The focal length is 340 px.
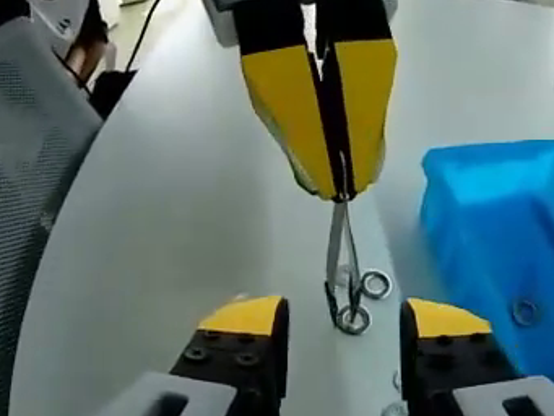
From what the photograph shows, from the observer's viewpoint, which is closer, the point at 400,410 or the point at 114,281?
the point at 400,410

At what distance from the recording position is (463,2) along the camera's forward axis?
56.6 cm

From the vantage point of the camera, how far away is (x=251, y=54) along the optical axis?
0.096 metres

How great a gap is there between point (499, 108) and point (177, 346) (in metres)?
0.366

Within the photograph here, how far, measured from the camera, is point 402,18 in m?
0.485

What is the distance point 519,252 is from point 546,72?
0.348 meters

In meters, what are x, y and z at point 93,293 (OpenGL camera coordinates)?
(-0.127, -0.062, -0.208)

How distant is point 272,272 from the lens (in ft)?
0.692

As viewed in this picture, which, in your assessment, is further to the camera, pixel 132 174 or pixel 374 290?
pixel 132 174

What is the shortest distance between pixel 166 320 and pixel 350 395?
11.1 centimetres

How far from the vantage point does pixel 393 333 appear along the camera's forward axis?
17.4cm

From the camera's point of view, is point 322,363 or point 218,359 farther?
point 322,363

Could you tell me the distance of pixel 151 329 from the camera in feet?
0.626

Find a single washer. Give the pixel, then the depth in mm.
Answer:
(525, 312), 161 mm

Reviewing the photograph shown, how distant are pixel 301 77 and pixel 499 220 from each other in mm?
195

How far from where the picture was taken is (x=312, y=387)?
0.531ft

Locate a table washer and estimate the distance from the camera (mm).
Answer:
(350, 319), 179 mm

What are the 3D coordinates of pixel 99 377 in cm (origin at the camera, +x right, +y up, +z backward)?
(-11.0, -10.5, -16.9)

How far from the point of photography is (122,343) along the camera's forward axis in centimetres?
18.4
